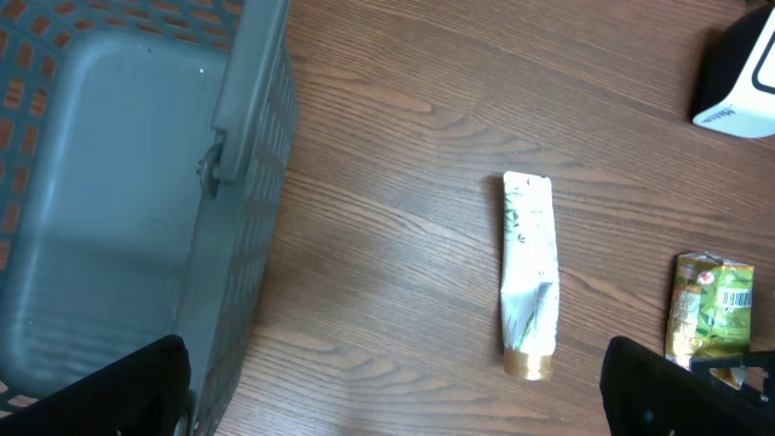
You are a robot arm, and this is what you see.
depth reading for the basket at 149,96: 0.405 m
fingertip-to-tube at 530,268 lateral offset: 0.145 m to the right
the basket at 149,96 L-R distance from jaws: 0.249 m to the left
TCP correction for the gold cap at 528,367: 0.140 m to the right and 0.233 m down
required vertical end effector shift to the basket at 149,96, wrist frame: 0.009 m up
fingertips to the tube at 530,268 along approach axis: 0.268 m
